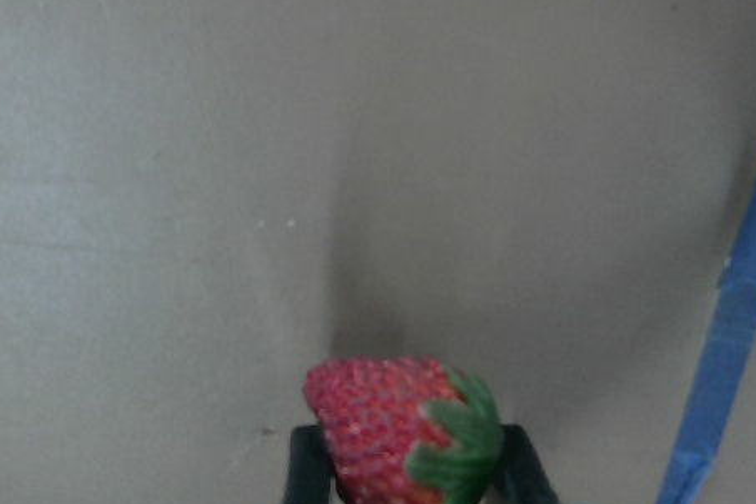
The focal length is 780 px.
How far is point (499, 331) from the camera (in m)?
0.16
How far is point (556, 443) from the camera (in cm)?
17.1
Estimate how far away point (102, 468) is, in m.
0.17
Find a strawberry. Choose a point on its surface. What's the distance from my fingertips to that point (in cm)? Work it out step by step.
Where the fingertips would meet: at (408, 475), depth ≈ 16.0 cm
Strawberry: at (411, 431), depth ≈ 13.0 cm
Ahead = object depth - fingertip depth = 13.0 - 16.0 = -3.0 cm
Right of the fingertips ≈ -0.2 cm
Down from the fingertips ≈ -1.9 cm
Distance = √(ahead² + right² + down²) = √((-3.0)² + (-0.2)² + (-1.9)²) = 3.6 cm
